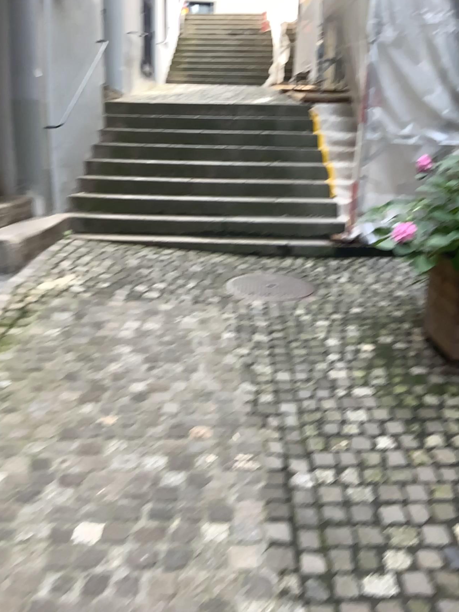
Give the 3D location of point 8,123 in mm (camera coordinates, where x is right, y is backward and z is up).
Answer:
(-1449, -3755, 1192)

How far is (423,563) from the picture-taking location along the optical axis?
1824 mm

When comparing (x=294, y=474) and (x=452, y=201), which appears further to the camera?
(x=452, y=201)

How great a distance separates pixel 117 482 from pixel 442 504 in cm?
120

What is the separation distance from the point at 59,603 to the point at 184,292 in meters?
2.62

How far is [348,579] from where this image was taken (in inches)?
70.8

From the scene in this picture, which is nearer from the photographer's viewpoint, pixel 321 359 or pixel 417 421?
pixel 417 421

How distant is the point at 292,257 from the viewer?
4941 millimetres

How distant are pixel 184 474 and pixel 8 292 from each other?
7.37 ft

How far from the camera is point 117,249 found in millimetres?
4844

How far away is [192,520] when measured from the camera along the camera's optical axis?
2.03 meters

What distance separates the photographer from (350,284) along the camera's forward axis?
4.32 m

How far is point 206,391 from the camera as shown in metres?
2.87

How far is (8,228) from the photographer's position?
414 centimetres

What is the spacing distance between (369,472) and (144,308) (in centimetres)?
201

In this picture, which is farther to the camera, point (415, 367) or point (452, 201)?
point (415, 367)

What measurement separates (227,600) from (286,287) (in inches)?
111

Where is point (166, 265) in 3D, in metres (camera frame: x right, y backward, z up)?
(-0.51, -4.60, 0.32)

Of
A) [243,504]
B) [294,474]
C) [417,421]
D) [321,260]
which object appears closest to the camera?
[243,504]

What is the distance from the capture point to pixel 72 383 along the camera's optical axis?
2.90 m

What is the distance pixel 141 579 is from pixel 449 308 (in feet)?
7.02

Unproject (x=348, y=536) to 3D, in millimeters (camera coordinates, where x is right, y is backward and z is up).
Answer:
(406, -1964, -787)

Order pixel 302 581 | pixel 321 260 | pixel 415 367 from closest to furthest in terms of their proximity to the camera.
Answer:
pixel 302 581
pixel 415 367
pixel 321 260
